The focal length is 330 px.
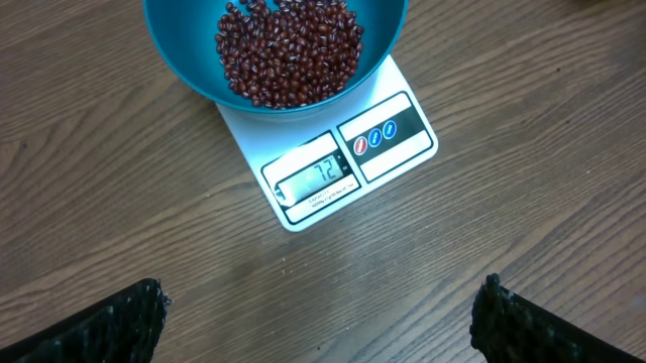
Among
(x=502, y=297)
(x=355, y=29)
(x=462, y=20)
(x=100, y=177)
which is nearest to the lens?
(x=502, y=297)

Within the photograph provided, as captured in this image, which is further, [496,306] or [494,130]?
[494,130]

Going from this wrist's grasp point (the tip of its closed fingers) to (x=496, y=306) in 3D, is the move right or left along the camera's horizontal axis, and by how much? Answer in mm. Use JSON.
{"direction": "right", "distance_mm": 47}

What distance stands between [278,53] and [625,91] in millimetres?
323

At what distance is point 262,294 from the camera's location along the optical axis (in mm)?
281

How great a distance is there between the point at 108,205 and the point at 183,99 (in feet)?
0.38

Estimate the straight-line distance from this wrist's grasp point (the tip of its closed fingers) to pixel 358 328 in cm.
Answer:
20.7

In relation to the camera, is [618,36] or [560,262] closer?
[560,262]

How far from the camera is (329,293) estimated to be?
0.925ft

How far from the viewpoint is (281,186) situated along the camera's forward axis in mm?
273

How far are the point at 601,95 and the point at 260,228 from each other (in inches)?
13.33

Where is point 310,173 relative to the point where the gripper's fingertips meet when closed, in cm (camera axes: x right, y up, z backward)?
(-1.1, 4.1, -18.0)

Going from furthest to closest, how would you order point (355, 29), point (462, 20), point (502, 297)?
point (462, 20), point (355, 29), point (502, 297)

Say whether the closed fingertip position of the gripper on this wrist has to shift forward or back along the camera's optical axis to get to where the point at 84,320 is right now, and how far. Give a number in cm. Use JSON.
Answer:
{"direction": "back", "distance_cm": 2.8}

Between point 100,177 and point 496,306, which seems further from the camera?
point 100,177

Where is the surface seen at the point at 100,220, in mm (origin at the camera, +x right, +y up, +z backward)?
(-199, -34, -288)

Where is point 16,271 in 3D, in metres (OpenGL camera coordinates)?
(-0.268, -0.078, -0.282)

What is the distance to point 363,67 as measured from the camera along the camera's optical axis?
10.05 inches

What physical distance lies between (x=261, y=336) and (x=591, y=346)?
0.855ft

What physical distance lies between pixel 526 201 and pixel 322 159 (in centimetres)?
18.7

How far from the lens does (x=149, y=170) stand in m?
0.29

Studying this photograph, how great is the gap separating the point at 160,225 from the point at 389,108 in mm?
223

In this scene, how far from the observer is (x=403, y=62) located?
1.006 ft

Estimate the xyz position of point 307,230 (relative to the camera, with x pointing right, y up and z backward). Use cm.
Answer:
(-1.6, -4.2, -28.8)

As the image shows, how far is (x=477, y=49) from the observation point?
309mm

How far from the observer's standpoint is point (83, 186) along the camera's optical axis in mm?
291

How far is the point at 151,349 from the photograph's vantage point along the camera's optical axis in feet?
0.30
